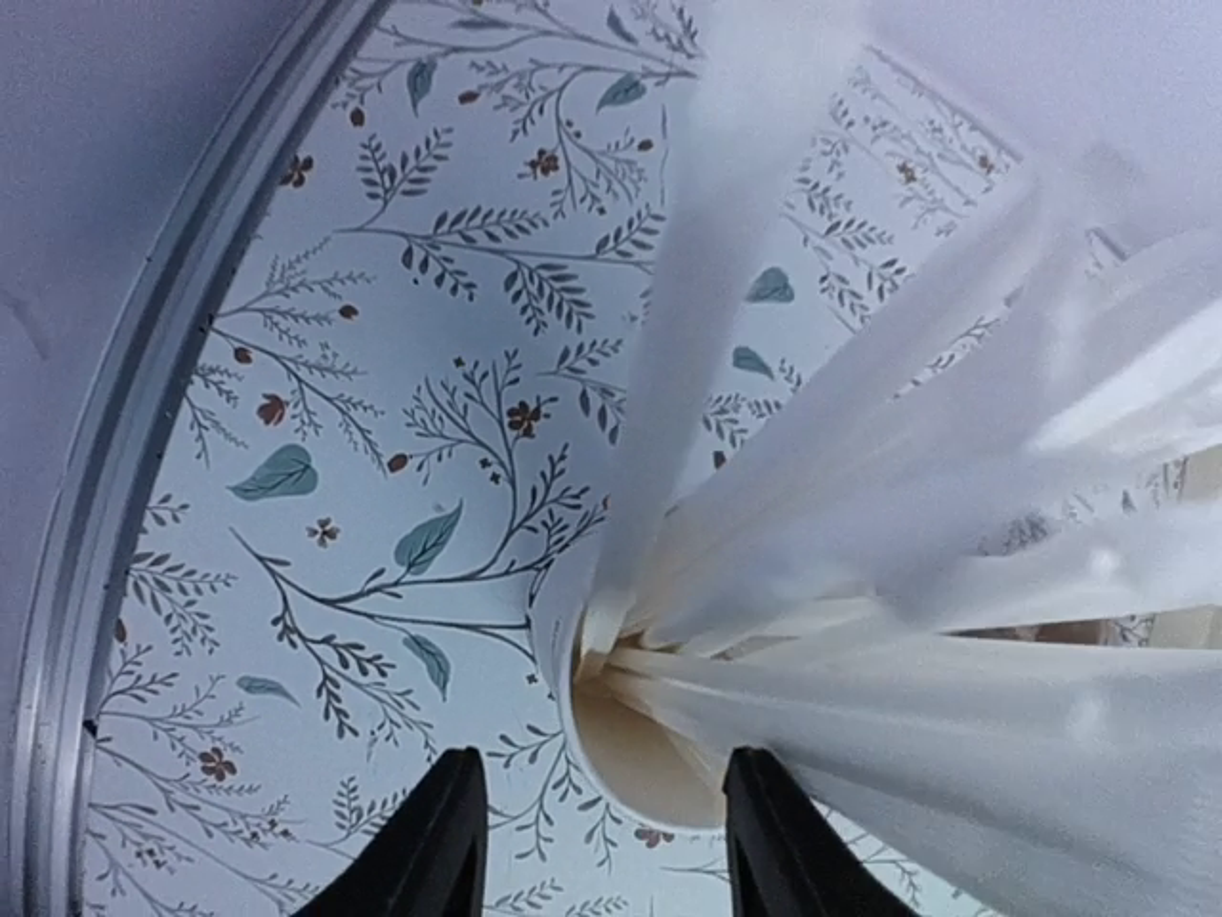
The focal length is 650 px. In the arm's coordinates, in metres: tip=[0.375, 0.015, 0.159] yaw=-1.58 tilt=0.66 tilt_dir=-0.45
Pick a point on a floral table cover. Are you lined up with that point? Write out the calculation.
Floral table cover: at (384, 480)
Spot straight below the gripper: (483, 642)
Gap right in the image: about -0.038 m
Gap up in the image: about 0.061 m
Image right, in the arm's axes = (cos(yaw), sin(yaw)) = (cos(-1.58), sin(-1.58)) = (-0.009, -1.000)
Image up, in the arm's axes = (-sin(yaw), cos(yaw)) = (1.000, -0.009)
Move = gap right * image right + gap up * image up = -0.038 * (-0.009, -1.000) + 0.061 * (1.000, -0.009) = (0.061, 0.037) m
Goal = tip + move = (0.375, 0.015) + (0.061, 0.037) = (0.436, 0.052) m
Length of the move = sqrt(0.061^2 + 0.037^2) = 0.071 m
Lined up (within 0.02 m)? 0.071 >= 0.02, so no
